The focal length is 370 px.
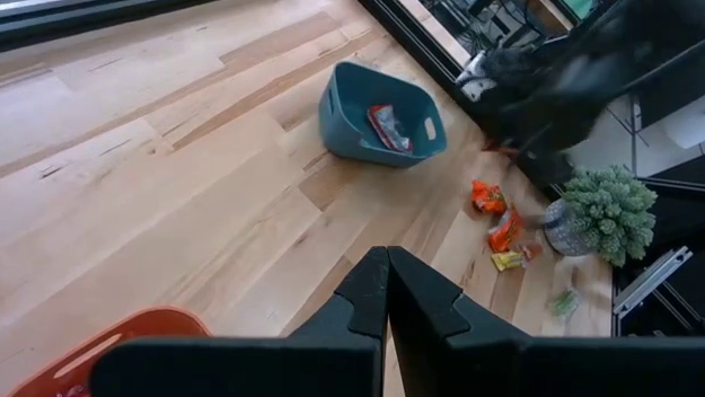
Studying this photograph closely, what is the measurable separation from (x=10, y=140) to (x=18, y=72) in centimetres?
6.4

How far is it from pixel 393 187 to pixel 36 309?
1.139 feet

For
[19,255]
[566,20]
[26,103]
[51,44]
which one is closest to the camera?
[19,255]

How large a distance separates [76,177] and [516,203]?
56.6 cm

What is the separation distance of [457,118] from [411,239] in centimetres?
27.9

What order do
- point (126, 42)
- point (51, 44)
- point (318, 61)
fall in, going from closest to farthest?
point (51, 44)
point (126, 42)
point (318, 61)

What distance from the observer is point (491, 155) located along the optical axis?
61.6 cm

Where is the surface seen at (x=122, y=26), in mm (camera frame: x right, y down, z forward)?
(-227, -170, 361)

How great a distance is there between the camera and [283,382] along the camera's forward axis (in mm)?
36

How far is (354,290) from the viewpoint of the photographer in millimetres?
75

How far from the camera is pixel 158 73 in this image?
35.8 centimetres

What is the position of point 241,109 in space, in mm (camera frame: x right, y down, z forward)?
(-118, -95, 391)

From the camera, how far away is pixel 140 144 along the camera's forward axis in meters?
0.317

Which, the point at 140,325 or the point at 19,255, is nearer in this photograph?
the point at 140,325

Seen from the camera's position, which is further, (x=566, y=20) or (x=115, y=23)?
(x=566, y=20)

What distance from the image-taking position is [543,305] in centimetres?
50.0

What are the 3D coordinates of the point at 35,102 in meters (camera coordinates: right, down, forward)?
(-0.251, -0.077, 0.290)

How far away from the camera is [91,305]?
25.0 cm

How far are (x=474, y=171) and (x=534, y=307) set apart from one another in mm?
212

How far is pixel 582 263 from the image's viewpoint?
60.3 centimetres

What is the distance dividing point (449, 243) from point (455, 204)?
68 millimetres

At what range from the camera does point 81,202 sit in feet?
0.902

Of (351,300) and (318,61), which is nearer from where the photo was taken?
(351,300)
